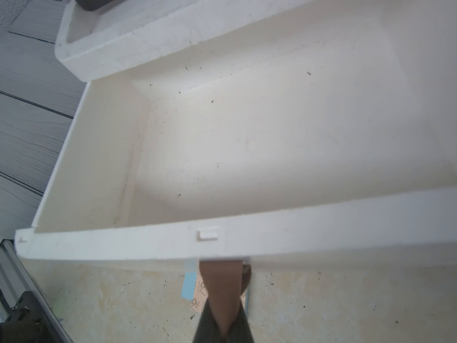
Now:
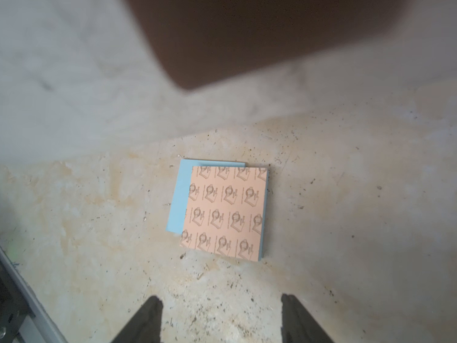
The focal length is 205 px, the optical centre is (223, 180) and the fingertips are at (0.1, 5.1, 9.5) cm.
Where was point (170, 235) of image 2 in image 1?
[183, 300]
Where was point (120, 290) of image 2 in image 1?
out of view
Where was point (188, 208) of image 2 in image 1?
[197, 281]
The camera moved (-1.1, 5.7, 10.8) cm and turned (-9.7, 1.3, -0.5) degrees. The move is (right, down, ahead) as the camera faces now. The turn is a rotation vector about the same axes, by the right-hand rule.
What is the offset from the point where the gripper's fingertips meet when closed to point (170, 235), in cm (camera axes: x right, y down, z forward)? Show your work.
In image 1: (183, 300)
Lens distortion: small, but non-square pixels can throw off triangulation
Depth by eye: about 21.6 cm
Right of the camera: about -5.5 cm
Down from the camera: about 5.4 cm
From the fingertips = (right, down, depth) - fingertips = (-5.5, 5.4, 21.6) - (0.1, 5.1, 9.5) = (-5.6, 0.3, 12.1) cm
Between the fingers? no
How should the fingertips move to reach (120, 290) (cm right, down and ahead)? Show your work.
In image 1: out of view, so can't triangulate
Depth by eye: about 22.3 cm
Right of the camera: about -11.2 cm
Down from the camera: about 11.1 cm
From the fingertips = (right, down, depth) - fingertips = (-11.2, 11.1, 22.3) - (0.1, 5.1, 9.5) = (-11.3, 6.0, 12.8) cm
Between the fingers? no
